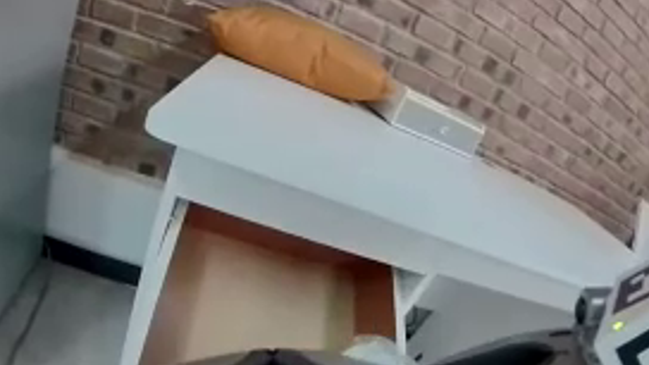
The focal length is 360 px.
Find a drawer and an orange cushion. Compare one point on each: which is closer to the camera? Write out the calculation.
Drawer: pixel (242, 287), depth ≈ 47.6 cm
Orange cushion: pixel (277, 41), depth ≈ 64.9 cm
Compare the depths: 47.6 < 64.9
Closer: drawer
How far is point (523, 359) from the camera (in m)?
0.195
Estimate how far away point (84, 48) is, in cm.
77.8
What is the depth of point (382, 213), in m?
0.305
